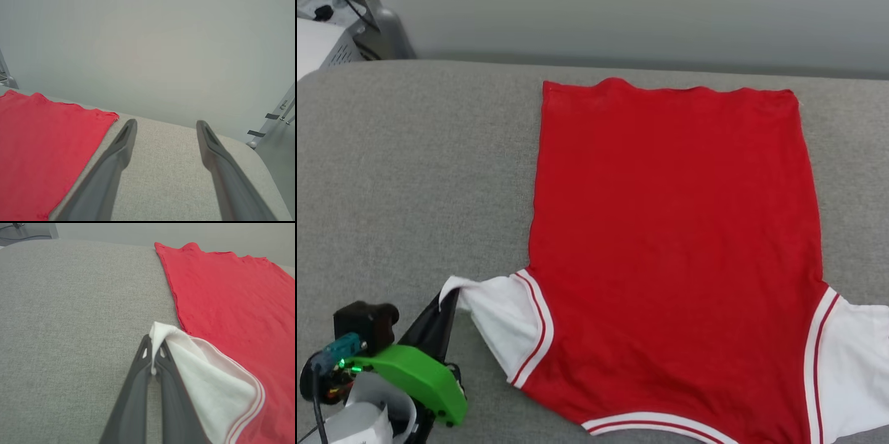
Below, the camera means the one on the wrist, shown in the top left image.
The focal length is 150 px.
Are the camera and the pale panel at pixel <161, 62> separated by more than 1100 mm? Format: JSON
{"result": false}
From the camera's point of view, is the spot at pixel <81, 48> or the spot at pixel <43, 199> farther away? Format: JSON
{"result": "spot at pixel <81, 48>"}
How much distance separates the camera from the spot at pixel <37, 69> (millimetres)? Format: JSON
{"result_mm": 709}
